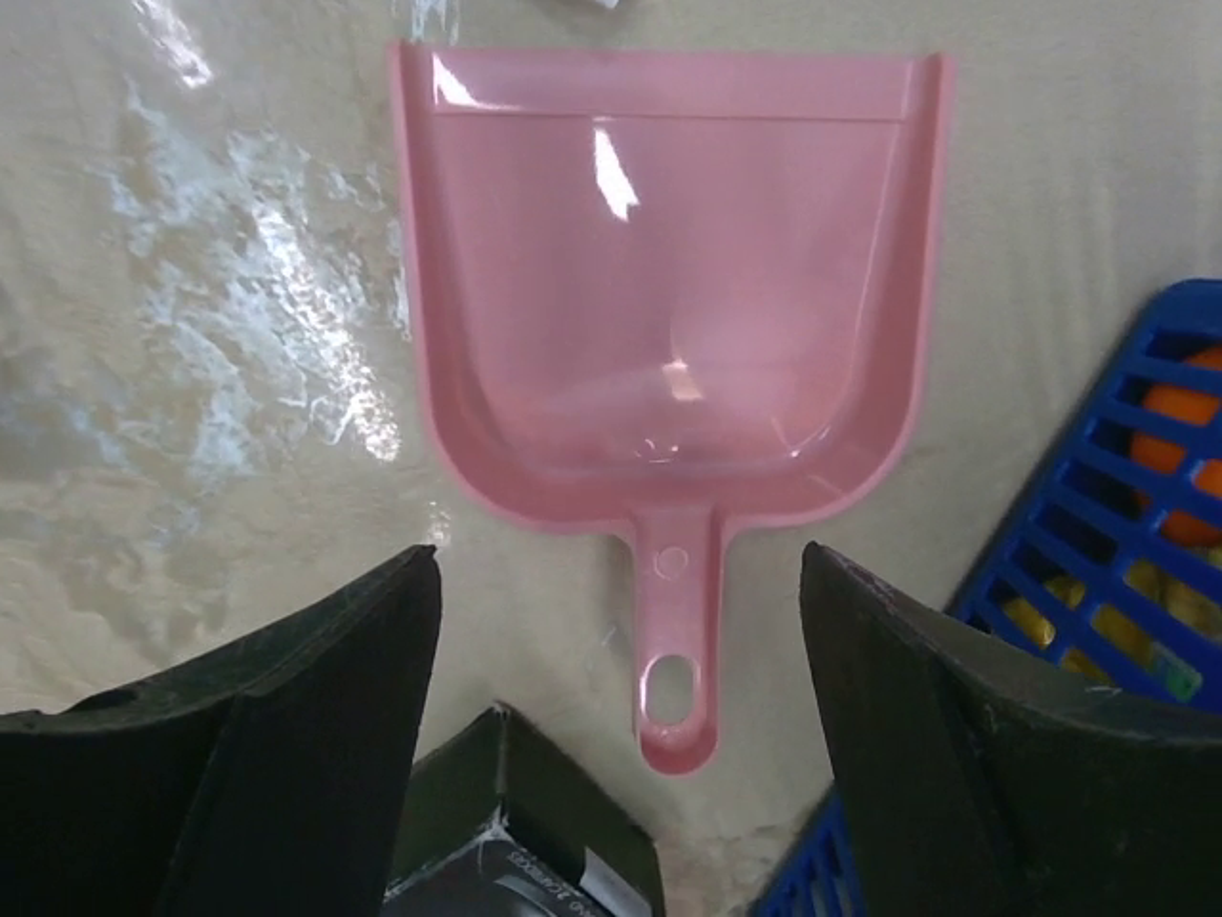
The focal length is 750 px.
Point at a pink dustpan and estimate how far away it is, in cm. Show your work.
Location: (673, 249)
Opposite edges: (657, 768), (673, 54)
Size in the image = √((673 - 657)² + (768 - 54)²) = 714 px
Real size ≈ 20.3 cm
Distance = focal length · real size / size in the image = 750 · 20.3 / 714 = 21.3 cm
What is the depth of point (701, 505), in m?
0.221
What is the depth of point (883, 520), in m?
0.258
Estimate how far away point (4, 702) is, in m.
0.249
